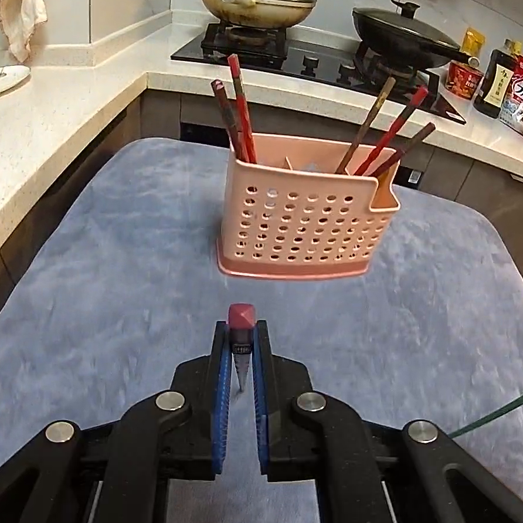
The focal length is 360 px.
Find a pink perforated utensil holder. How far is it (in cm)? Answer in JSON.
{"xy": [306, 223], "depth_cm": 35.6}
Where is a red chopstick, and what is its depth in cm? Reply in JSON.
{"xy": [420, 95], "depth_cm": 29.0}
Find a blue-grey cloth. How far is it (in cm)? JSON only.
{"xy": [437, 333], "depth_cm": 37.7}
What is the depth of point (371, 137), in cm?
75.3
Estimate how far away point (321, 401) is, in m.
0.074
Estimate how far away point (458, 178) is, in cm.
78.5
